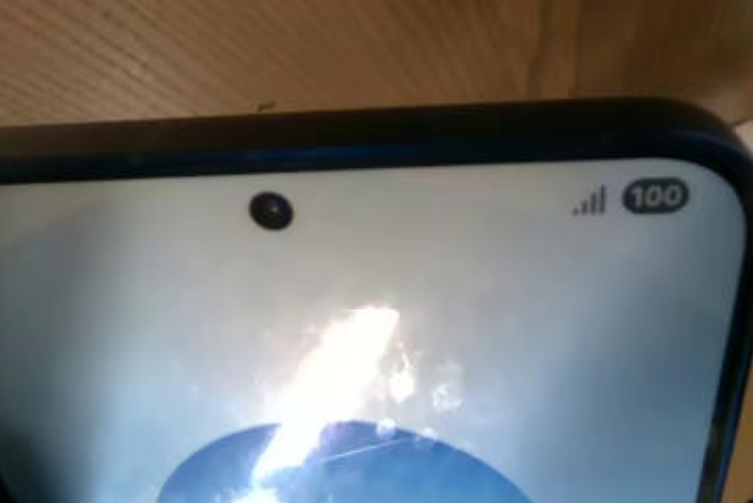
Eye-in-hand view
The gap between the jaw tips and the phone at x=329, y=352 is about 3.6 centimetres.
